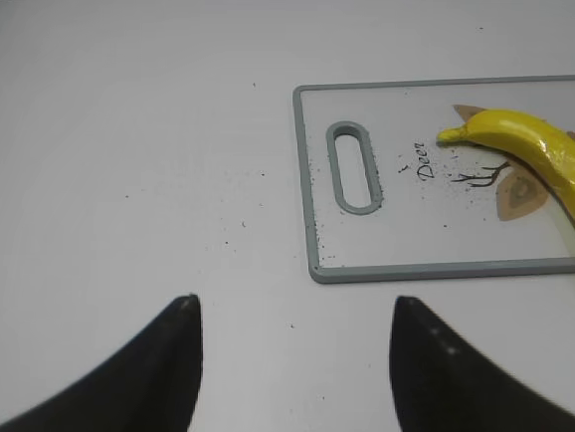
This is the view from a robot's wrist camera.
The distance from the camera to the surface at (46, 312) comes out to 14.2 inches.
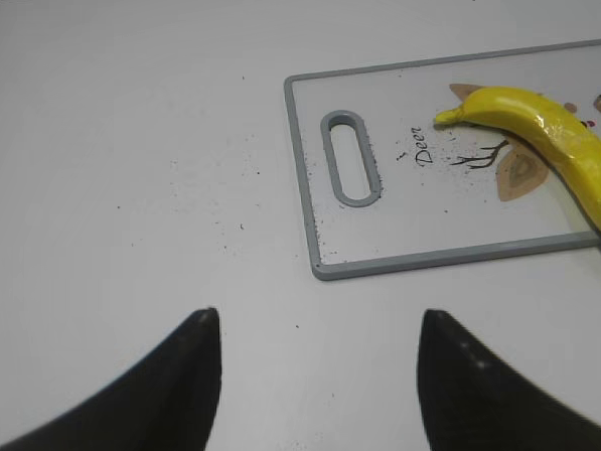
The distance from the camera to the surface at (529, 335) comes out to 13.5 inches.
